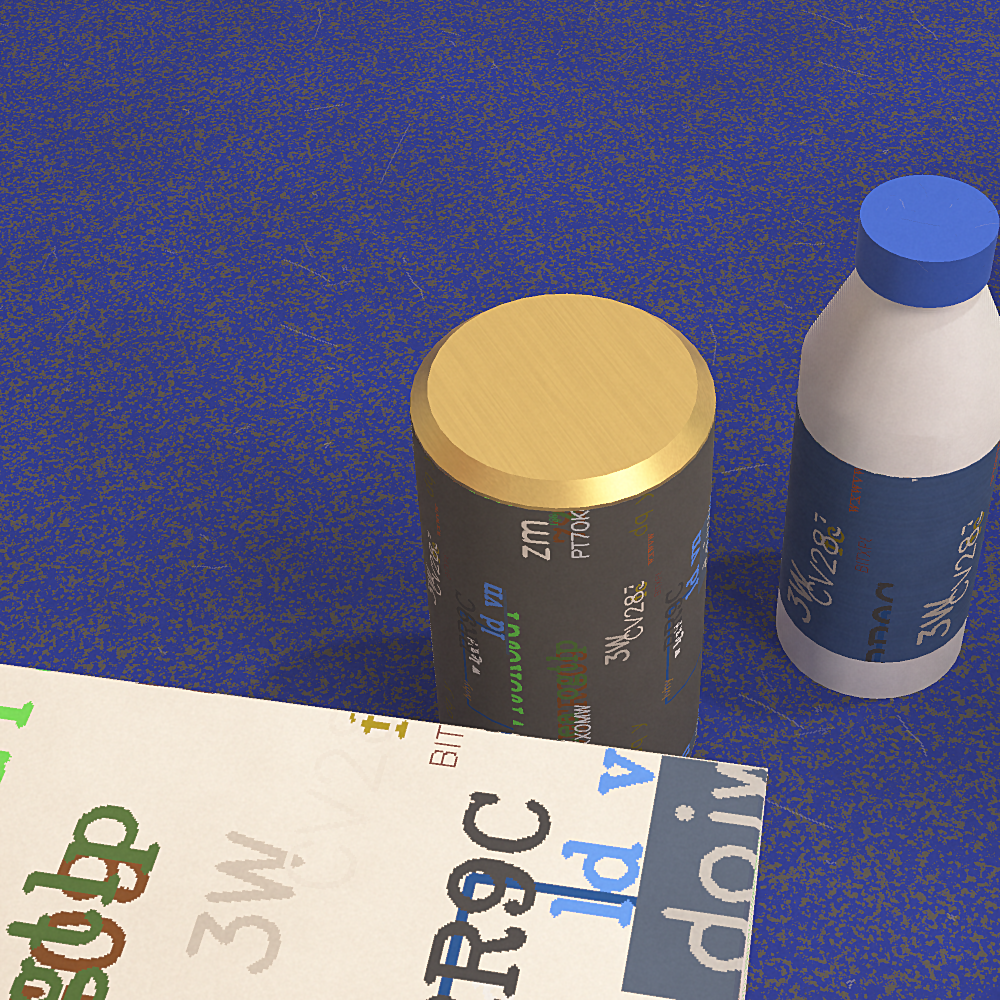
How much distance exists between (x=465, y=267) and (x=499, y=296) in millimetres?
18

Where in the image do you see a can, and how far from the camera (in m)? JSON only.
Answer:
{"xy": [566, 521], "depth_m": 0.421}

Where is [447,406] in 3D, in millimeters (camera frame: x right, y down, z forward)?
(-11, -20, 434)

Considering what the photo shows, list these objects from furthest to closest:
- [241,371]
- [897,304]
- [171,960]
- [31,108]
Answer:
1. [31,108]
2. [241,371]
3. [897,304]
4. [171,960]

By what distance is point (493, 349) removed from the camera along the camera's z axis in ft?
1.461

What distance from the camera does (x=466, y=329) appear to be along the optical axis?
1.477 ft

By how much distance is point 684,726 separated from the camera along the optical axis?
49.7cm

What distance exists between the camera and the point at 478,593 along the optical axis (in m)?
0.447

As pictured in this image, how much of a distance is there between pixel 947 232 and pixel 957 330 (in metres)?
0.023

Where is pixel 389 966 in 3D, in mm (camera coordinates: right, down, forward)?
(-16, 68, 296)

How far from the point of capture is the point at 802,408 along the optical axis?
0.481 metres

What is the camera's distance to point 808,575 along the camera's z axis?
509 mm

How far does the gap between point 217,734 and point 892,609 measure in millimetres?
226

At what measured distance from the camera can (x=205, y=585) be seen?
56.4 centimetres

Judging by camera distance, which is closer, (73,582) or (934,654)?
(934,654)

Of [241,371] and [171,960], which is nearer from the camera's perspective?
[171,960]

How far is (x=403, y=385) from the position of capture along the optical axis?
2.021 ft

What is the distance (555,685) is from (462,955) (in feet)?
0.545
